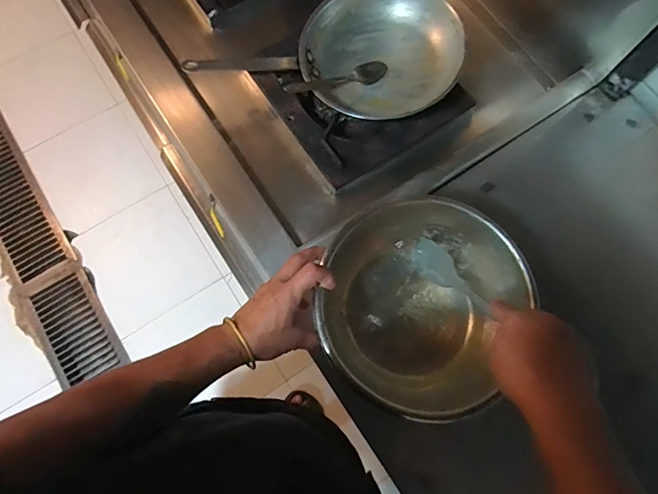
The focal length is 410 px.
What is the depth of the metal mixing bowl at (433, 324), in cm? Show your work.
Edge pixels: (424, 197), (424, 422)
True size across the view ~ 30.9 cm
Apparent size = 422 - 197 = 225 px
Depth = focal length * true size / apparent size = 410 * 30.9 / 225 = 56.3 cm
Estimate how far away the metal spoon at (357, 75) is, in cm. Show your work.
Edge pixels: (288, 93), (387, 66)
True size across the view ~ 17.2 cm
Apparent size = sqrt((387 - 288)**2 + (93 - 66)**2) = 103 px
Depth = focal length * true size / apparent size = 410 * 17.2 / 103 = 68.5 cm
